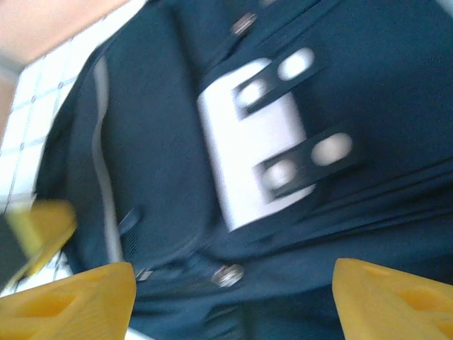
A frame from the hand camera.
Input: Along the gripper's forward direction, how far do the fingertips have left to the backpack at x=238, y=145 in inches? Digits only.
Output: 4.2
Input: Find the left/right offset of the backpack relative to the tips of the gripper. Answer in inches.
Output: right by 0.2
